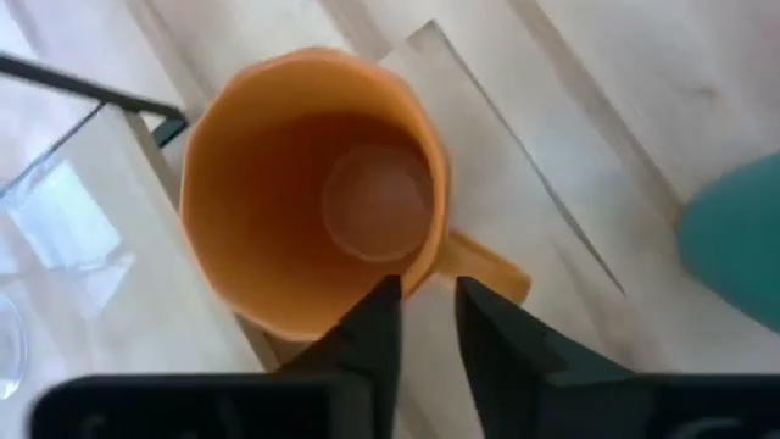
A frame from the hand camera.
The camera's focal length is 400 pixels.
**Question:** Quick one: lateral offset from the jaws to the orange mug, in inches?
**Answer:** 1.8 in to the left

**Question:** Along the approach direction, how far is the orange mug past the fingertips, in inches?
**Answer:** 3.1 in

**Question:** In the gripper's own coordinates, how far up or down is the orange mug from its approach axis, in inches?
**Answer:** 0.3 in up

